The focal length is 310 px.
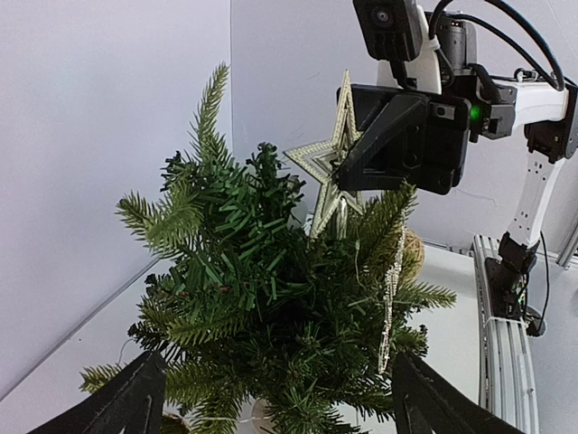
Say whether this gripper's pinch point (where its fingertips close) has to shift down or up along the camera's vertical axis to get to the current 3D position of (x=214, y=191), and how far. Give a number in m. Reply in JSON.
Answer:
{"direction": "up", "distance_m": 0.062}

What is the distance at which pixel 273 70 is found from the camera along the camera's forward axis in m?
0.755

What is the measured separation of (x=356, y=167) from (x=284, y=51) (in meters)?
0.678

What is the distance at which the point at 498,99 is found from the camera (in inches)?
9.14

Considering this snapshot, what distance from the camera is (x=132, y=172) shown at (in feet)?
1.881

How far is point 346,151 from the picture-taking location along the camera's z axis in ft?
0.537

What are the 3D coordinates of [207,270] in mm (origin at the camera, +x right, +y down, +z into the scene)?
(-33, 27, 136)

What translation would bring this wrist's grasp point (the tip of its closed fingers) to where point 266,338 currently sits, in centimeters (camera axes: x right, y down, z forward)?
(-0.7, 1.2, 5.4)

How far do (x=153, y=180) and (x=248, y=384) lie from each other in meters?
0.579

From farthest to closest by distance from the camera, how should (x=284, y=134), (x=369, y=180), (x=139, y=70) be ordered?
(x=284, y=134) > (x=139, y=70) > (x=369, y=180)

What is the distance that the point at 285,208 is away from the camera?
0.162 metres

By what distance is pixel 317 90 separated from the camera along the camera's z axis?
2.417 ft

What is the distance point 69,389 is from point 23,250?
9.45 inches

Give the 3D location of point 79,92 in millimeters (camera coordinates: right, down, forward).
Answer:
(-334, -198, 410)

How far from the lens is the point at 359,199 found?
0.624 ft

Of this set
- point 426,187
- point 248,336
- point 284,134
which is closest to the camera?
point 248,336

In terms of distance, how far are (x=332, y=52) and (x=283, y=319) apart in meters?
0.692

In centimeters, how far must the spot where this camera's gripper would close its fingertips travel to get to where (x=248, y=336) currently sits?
6.1

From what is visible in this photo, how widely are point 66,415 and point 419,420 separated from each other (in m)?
0.098

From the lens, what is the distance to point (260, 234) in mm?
155

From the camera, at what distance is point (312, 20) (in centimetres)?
65.0

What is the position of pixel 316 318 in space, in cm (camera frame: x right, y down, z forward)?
(1.9, 5.7, 15.8)

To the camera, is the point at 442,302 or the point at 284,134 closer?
the point at 442,302

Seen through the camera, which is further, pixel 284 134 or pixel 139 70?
pixel 284 134

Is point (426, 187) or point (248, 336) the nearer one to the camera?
point (248, 336)

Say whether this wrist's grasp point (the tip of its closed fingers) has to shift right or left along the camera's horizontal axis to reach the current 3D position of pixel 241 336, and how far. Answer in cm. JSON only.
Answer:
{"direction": "left", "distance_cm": 2.0}

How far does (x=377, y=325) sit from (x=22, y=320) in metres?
0.556
